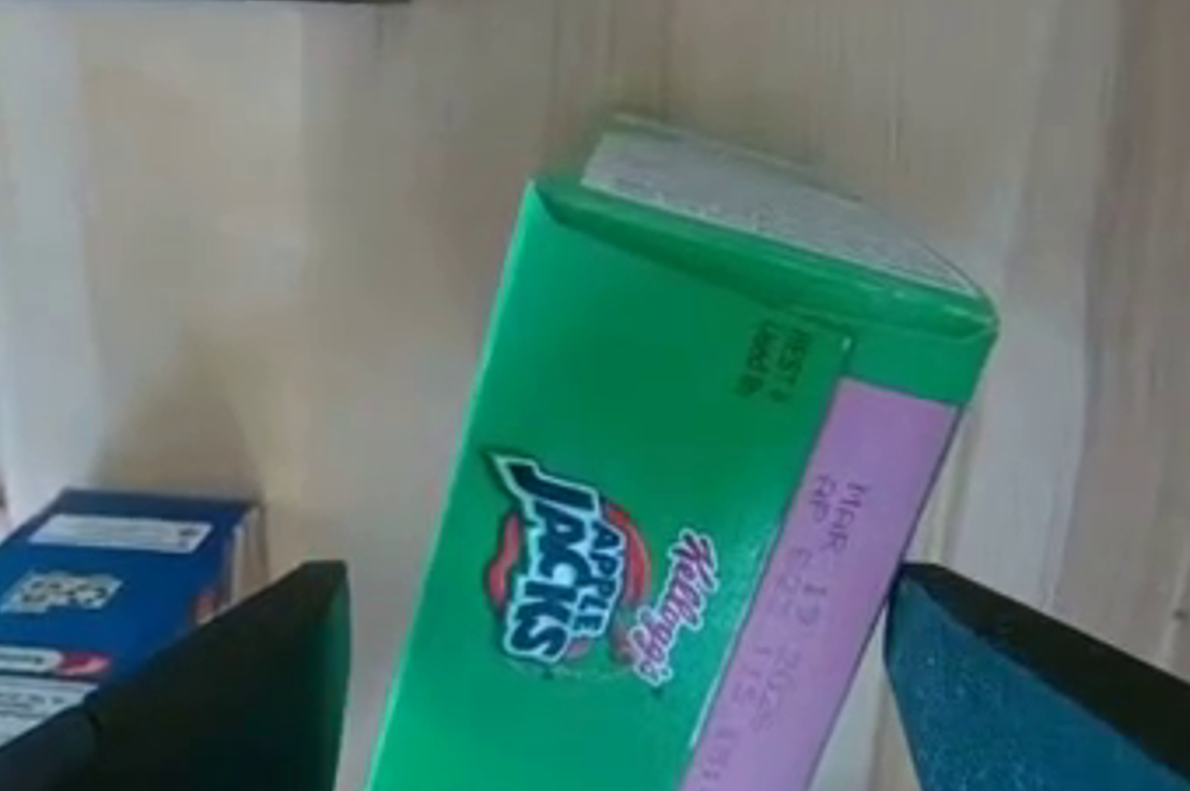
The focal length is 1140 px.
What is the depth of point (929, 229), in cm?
21.2
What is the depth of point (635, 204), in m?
0.102
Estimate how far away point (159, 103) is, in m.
0.219
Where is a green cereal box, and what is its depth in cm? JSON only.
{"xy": [673, 533], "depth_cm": 10.9}
